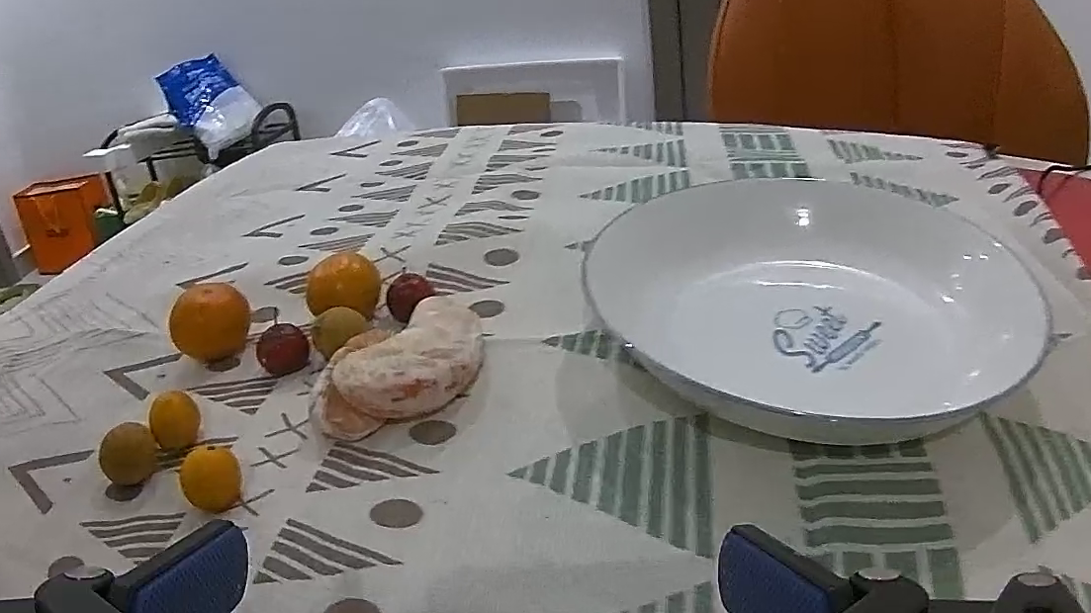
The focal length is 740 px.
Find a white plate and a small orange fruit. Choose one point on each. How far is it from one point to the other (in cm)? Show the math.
White plate: at (823, 311), depth ≈ 31.6 cm
Small orange fruit: at (208, 325), depth ≈ 34.7 cm
Offset in the image plane ≈ 29.3 cm
Depth offset = 34.7 − 31.6 = 3.1 cm
Total distance = √(offset in the image plane² + depth offset²) = √(29.3² + 3.1²) = 29.5 cm
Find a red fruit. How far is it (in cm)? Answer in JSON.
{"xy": [410, 290], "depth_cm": 36.2}
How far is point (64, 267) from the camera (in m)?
2.41
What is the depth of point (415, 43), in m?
1.79
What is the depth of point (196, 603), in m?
0.11
